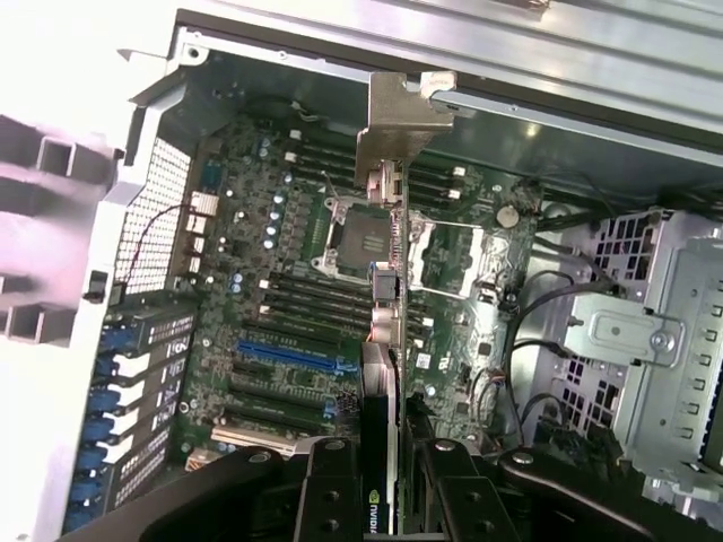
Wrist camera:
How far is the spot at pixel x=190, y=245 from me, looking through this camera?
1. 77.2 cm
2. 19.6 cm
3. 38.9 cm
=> 3
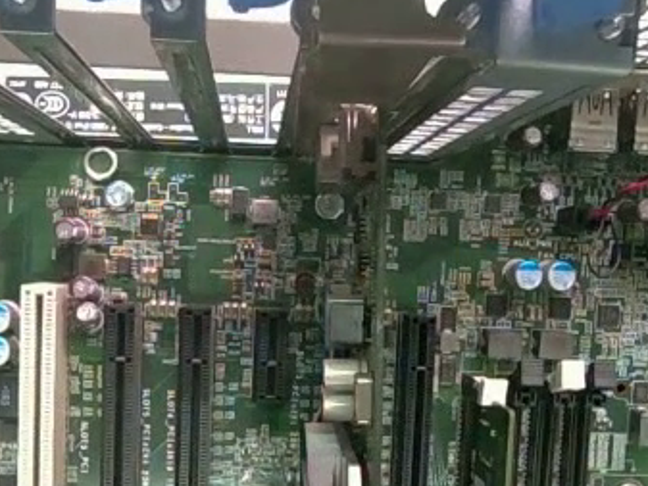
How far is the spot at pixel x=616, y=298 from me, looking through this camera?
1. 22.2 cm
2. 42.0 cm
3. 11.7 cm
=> 1
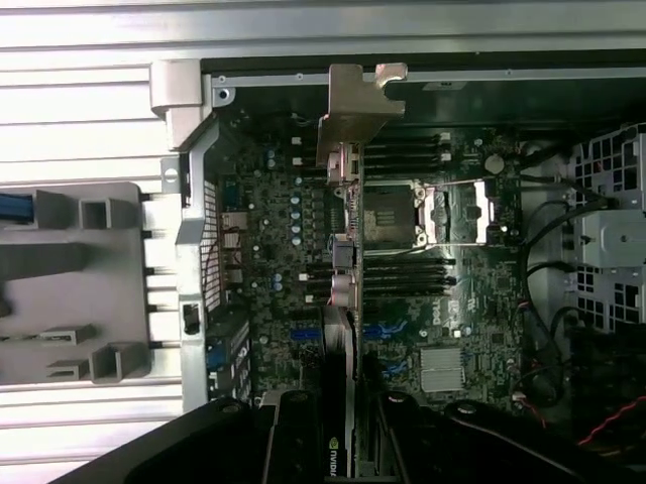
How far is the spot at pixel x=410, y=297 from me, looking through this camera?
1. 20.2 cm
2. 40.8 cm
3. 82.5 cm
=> 2
